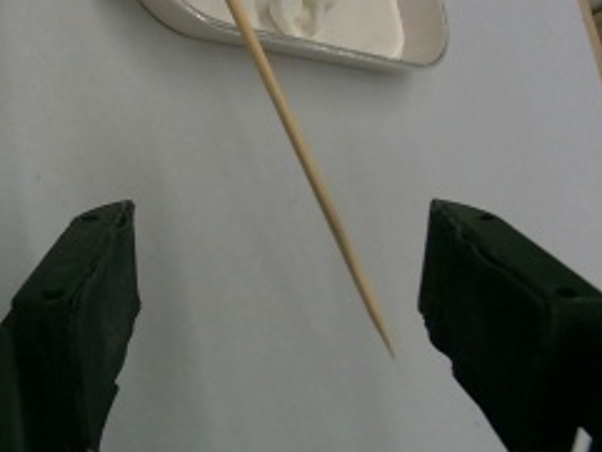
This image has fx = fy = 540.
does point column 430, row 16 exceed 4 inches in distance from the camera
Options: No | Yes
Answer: Yes
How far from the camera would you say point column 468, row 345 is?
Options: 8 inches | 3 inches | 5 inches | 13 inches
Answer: 3 inches
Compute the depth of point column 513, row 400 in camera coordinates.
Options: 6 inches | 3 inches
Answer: 3 inches
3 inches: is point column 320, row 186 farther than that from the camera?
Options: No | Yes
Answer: Yes
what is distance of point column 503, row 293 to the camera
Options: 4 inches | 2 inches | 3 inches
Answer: 3 inches
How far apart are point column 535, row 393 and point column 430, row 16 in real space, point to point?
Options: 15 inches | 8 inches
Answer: 8 inches
